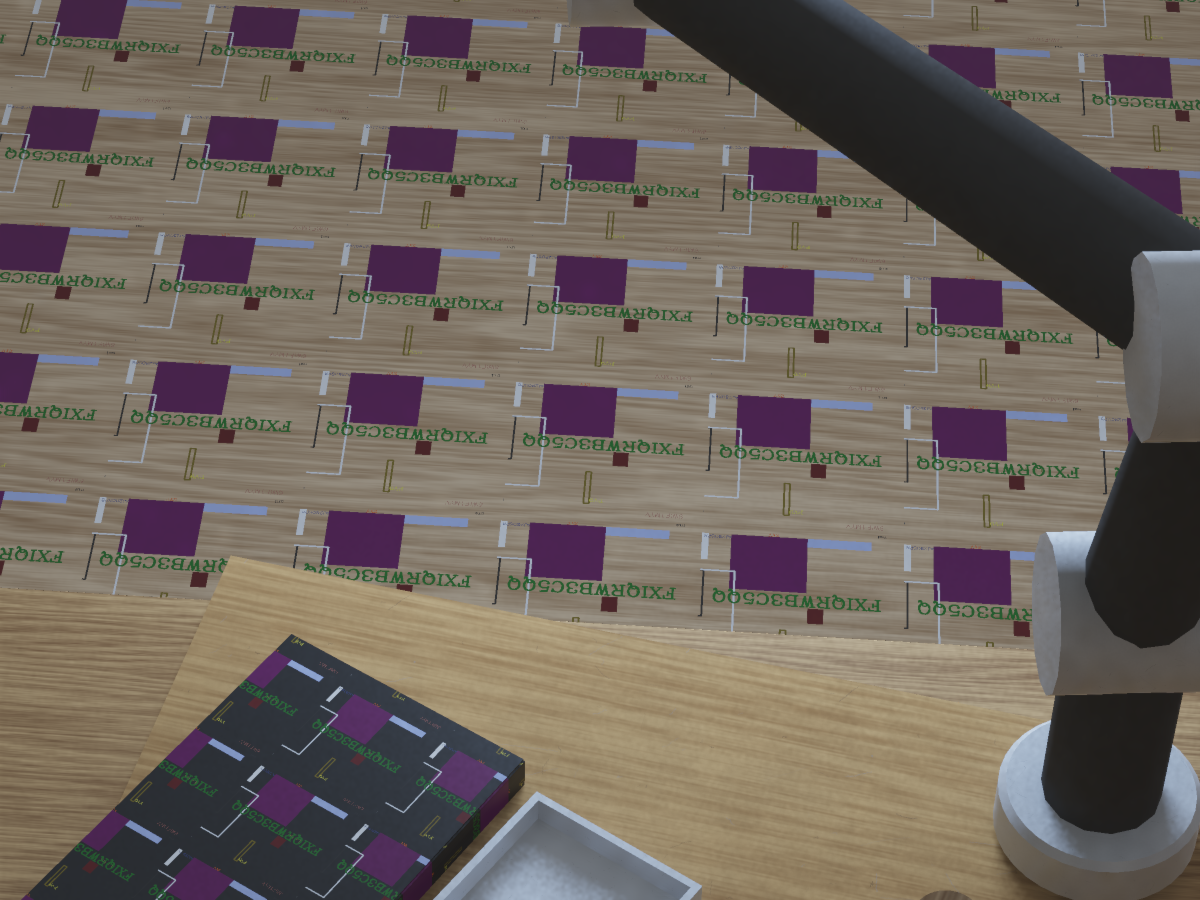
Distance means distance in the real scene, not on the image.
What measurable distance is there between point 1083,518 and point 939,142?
1674 millimetres

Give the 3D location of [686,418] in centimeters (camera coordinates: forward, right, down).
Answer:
(345.5, 8.3, -3.0)

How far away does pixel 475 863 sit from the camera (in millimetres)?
1933

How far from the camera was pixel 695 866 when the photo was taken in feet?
6.426

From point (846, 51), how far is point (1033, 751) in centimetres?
42.0

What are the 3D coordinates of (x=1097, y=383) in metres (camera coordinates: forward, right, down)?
(3.504, 0.486, -0.065)

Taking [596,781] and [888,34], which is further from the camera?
[596,781]

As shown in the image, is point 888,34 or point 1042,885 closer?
point 888,34

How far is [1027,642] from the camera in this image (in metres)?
3.258

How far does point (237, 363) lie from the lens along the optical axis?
3.495 meters

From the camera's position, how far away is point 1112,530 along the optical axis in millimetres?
1755

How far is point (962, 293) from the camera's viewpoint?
359.2 cm

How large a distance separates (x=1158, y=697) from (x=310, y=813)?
0.461m

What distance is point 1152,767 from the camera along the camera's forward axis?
1.908 m

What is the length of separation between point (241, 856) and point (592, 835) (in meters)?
0.190

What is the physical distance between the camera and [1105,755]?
1.893 meters

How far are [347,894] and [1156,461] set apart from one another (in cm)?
51.8

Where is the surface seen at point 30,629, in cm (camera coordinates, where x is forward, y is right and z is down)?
(207.2, -32.9, 10.4)

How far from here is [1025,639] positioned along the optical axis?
326.1 cm

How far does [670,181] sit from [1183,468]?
208.1 cm
